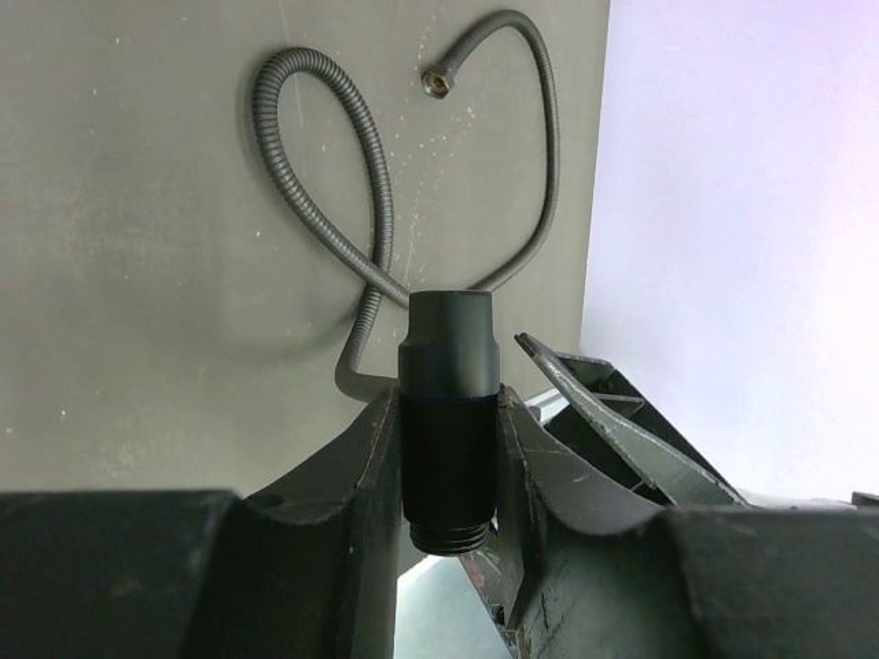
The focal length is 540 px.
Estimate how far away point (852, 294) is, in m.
0.65
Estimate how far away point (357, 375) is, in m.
0.42
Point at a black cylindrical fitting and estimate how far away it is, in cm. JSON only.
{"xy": [449, 356], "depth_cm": 12.4}
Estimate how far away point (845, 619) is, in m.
0.03
